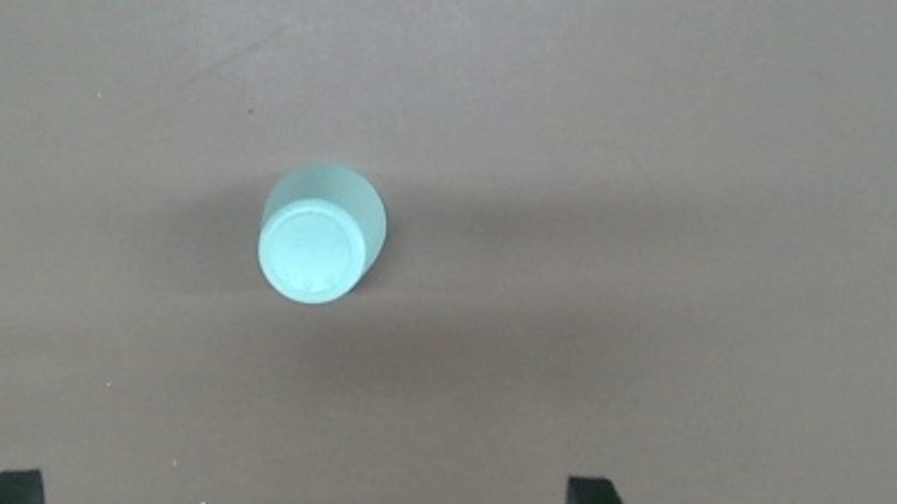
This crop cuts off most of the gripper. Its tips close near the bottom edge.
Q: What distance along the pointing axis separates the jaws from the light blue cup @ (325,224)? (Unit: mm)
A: 297 millimetres
